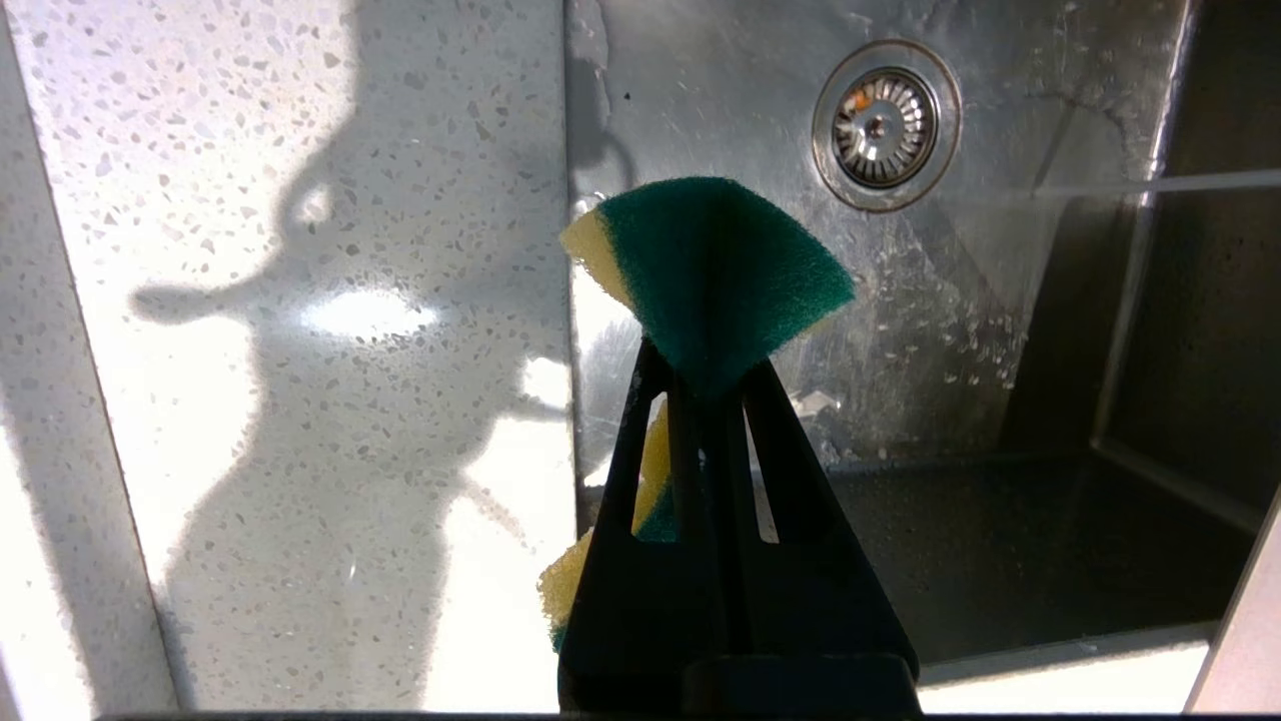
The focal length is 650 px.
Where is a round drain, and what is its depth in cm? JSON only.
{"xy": [887, 113], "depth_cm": 47.5}
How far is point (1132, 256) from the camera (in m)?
0.539
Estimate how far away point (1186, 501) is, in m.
0.509
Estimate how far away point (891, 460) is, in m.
0.544
